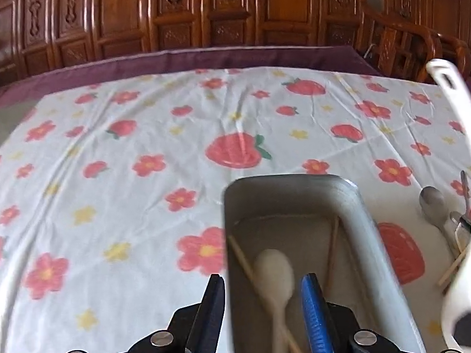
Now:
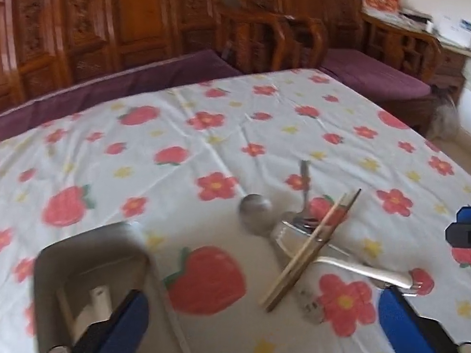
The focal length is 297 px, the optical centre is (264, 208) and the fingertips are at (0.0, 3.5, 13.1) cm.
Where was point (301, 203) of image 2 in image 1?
[464, 207]
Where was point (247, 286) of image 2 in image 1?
[425, 267]
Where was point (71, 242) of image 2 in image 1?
[268, 180]
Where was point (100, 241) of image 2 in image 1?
[301, 188]
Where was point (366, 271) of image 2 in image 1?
out of view
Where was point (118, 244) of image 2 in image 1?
[317, 197]
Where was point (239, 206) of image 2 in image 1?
[420, 194]
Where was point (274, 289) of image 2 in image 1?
[450, 275]
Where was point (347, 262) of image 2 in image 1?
out of view
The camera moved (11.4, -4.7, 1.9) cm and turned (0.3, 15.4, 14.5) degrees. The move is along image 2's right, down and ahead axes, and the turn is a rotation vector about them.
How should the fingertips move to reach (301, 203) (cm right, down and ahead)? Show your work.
Match in image 1: (464, 207)
Lens distortion: too large to triangulate
Estimated depth ≈ 36.7 cm
Right of the camera = (x - centre x) · depth / focal length = (301 - 264) · 36.7 / 297 = 4.6 cm
Down from the camera = (y - centre y) · depth / focal length = (203 - 208) · 36.7 / 297 = -0.6 cm
From the fingertips = (right, down, depth) - fingertips = (4.6, -0.6, 36.7) - (0.0, 3.5, 13.1) = (4.6, -4.1, 23.6) cm
Would the fingertips close on that exact spot? no
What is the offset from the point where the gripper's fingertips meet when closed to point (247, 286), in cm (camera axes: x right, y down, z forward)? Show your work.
Match in image 1: (425, 267)
Lens distortion: too large to triangulate
Estimated depth ≈ 28.0 cm
Right of the camera = (x - centre x) · depth / focal length = (247 - 264) · 28.0 / 297 = -1.6 cm
Down from the camera = (y - centre y) · depth / focal length = (286 - 208) · 28.0 / 297 = 7.4 cm
From the fingertips = (right, down, depth) - fingertips = (-1.6, 7.4, 28.0) - (0.0, 3.5, 13.1) = (-1.6, 3.9, 14.9) cm
Would the fingertips close on that exact spot? no
